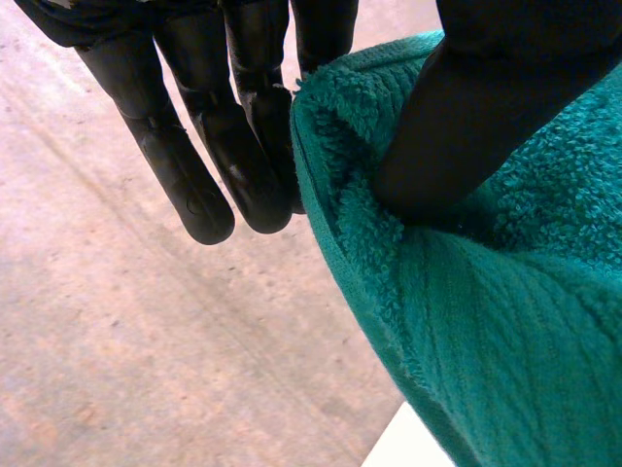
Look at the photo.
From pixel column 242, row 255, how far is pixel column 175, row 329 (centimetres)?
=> 18.3 centimetres.
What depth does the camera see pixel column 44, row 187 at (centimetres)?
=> 67.8 centimetres.
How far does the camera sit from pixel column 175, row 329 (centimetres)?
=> 66.9 centimetres.
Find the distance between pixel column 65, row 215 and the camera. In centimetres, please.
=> 67.3 centimetres.
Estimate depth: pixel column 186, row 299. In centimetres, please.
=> 69.2 centimetres.
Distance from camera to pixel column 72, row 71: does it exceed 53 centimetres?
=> Yep.
